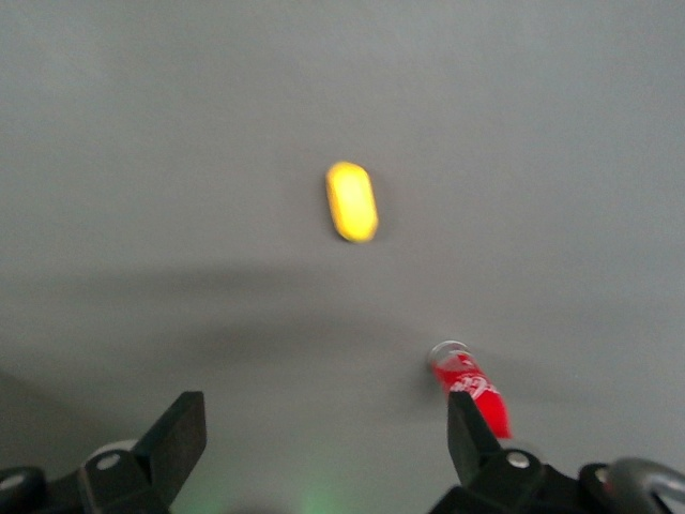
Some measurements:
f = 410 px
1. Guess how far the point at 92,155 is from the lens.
It's roughly 42.1 cm from the lens.
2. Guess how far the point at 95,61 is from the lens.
It's roughly 39.9 cm from the lens.
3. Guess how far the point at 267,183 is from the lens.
It's roughly 44.4 cm from the lens.
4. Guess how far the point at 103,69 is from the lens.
It's roughly 40.1 cm from the lens.
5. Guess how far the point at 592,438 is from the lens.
It's roughly 57.6 cm from the lens.
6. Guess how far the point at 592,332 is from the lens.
It's roughly 52.9 cm from the lens.
